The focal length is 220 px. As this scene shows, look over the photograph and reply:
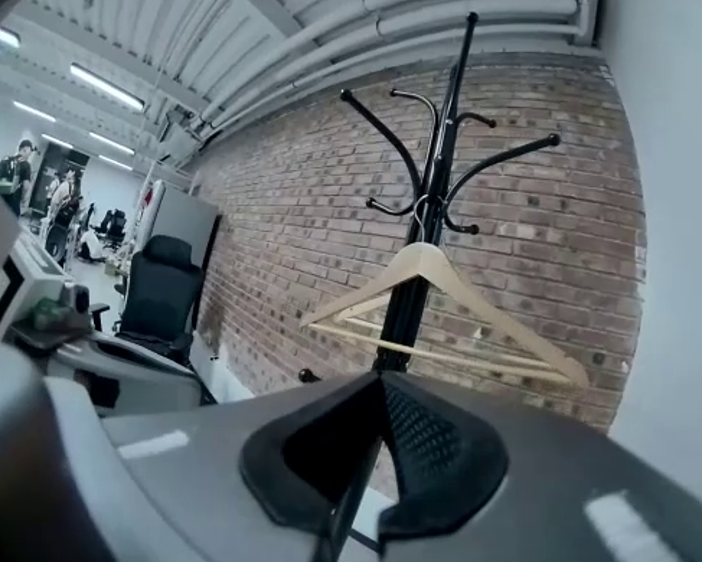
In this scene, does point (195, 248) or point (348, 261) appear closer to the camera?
point (348, 261)

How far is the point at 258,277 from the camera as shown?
1.283 meters

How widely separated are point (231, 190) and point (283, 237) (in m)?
1.027

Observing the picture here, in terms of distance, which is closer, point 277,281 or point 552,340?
point 552,340

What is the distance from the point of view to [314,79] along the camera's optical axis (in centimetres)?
118.4

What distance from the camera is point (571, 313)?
44.4 cm

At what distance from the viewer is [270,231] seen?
4.189 ft

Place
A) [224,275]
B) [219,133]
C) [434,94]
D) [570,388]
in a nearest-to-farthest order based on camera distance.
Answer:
1. [570,388]
2. [434,94]
3. [224,275]
4. [219,133]

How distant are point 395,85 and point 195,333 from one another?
7.881 feet

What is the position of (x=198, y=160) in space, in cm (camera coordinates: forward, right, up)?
(284.2, -246.8, 183.1)

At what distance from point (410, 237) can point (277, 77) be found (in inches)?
69.76

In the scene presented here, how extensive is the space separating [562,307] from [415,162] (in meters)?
0.760

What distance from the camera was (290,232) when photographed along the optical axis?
3.814 ft

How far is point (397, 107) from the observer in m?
0.880

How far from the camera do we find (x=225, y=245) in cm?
161.5

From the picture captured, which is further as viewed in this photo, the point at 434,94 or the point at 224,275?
the point at 224,275

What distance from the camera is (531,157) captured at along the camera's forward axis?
0.533m

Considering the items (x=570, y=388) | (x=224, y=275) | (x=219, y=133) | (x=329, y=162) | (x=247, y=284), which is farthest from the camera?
(x=219, y=133)

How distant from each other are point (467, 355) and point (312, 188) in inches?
42.18

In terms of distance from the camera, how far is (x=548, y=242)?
500 millimetres

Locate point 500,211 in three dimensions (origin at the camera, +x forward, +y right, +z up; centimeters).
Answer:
(59.3, 49.3, 23.1)

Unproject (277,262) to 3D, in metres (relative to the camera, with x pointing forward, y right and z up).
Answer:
(1.194, -0.410, 0.097)

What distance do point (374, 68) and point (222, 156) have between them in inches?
76.50
